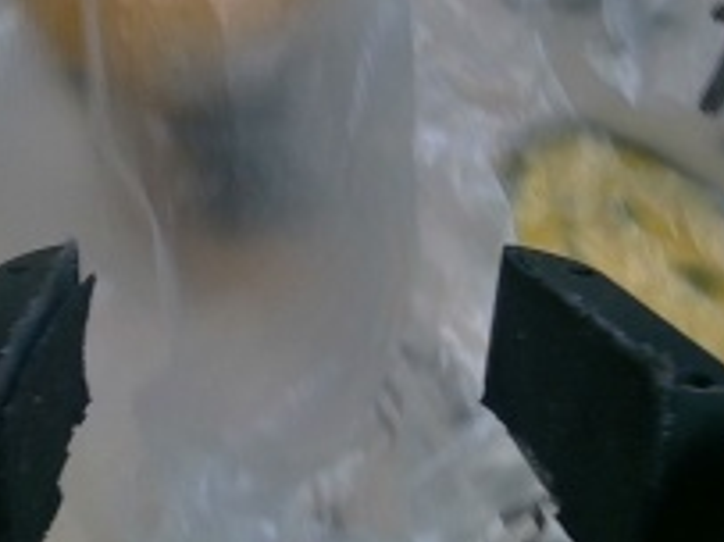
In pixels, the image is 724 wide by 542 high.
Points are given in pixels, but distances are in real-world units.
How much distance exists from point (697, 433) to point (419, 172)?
17.4 centimetres

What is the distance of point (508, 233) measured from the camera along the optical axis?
24.4 centimetres

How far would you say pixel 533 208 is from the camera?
24.5 centimetres

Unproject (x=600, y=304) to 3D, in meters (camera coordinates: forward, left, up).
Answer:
(0.091, -0.025, -0.004)

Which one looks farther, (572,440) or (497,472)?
(497,472)

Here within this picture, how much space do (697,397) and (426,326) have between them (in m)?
0.16

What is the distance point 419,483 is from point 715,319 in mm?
90

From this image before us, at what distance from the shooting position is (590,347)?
0.287 feet

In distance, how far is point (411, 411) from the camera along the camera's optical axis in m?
0.22

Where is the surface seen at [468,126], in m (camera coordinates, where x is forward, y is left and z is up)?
(0.249, -0.032, 0.045)

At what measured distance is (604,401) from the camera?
8.5 centimetres

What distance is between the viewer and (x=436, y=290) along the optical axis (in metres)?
0.24

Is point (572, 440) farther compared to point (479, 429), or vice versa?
point (479, 429)

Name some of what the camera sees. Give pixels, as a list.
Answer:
- bag (251, 361)

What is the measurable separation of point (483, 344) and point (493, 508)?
0.04 meters

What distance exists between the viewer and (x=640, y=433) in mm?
80

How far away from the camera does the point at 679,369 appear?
0.258ft
